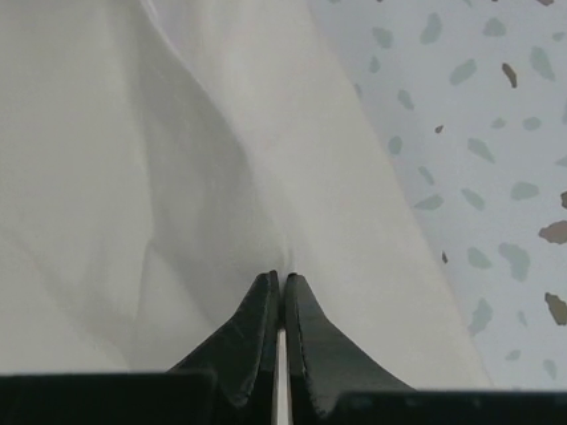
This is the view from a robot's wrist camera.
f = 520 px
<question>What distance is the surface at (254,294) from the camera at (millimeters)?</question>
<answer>124 mm</answer>
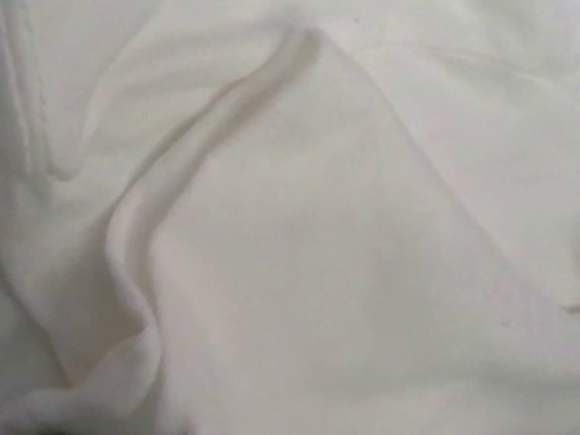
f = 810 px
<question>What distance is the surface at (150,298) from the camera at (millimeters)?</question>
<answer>149 mm</answer>
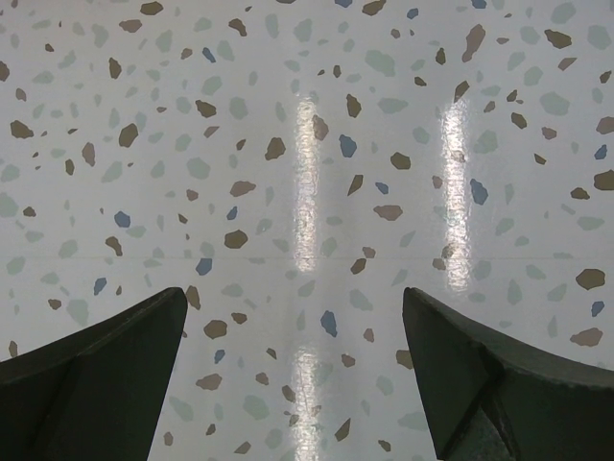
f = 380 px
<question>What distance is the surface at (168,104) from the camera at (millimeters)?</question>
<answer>310 mm</answer>
